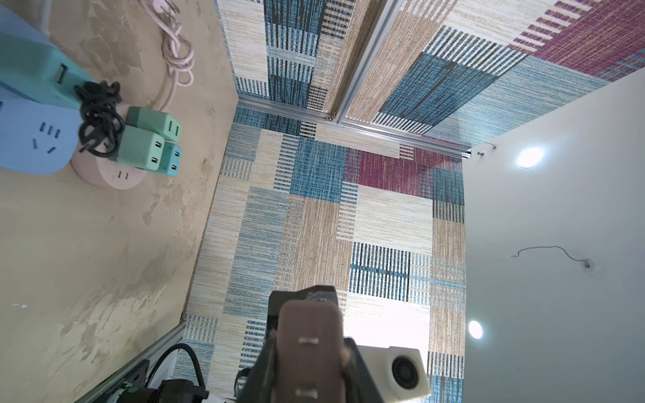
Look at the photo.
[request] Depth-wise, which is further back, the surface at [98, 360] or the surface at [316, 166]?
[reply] The surface at [316, 166] lies farther out.
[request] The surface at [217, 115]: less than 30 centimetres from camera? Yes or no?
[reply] No
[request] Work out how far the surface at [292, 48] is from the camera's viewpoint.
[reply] Depth: 62.6 centimetres.
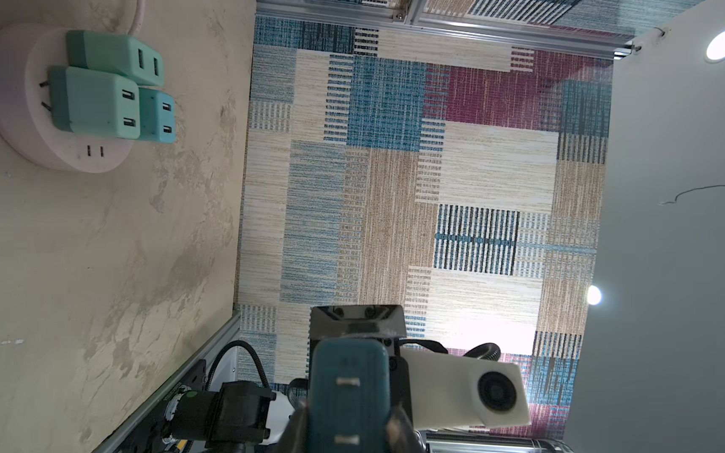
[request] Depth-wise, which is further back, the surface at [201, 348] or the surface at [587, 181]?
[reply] The surface at [587, 181] lies farther out.
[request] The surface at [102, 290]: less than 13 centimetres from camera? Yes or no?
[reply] No
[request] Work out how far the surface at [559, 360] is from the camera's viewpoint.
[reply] Depth: 80.4 centimetres.
